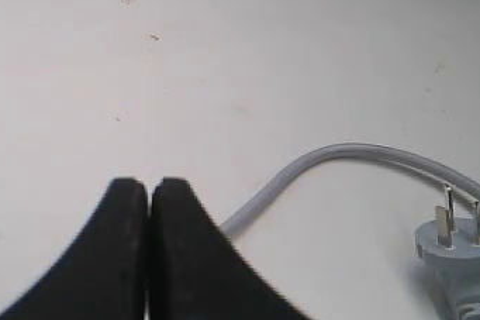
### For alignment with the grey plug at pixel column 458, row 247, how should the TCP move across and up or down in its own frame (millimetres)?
right: 135 and down: 102

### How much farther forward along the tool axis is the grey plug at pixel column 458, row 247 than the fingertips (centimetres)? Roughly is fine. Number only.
15

